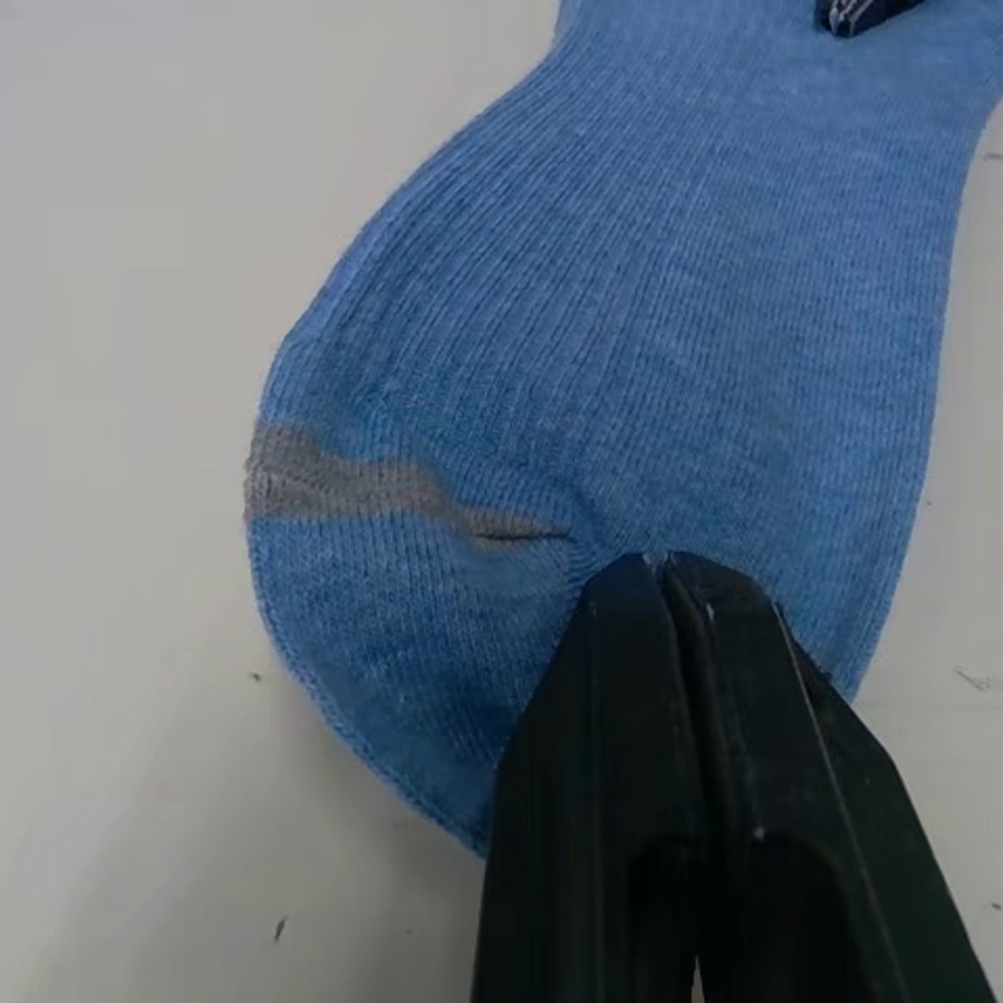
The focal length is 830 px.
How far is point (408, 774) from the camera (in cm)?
8.4
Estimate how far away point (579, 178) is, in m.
0.13
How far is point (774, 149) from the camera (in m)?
0.14
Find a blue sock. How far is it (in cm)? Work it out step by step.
Location: (638, 322)
Edge pixels: (311, 306), (921, 466)
Apparent size = sqrt((921 - 311)^2 + (466 - 306)^2) = 631 px
True size ≈ 8.1 cm
Depth = focal length * true size / apparent size = 830 * 8.1 / 631 = 10.7 cm
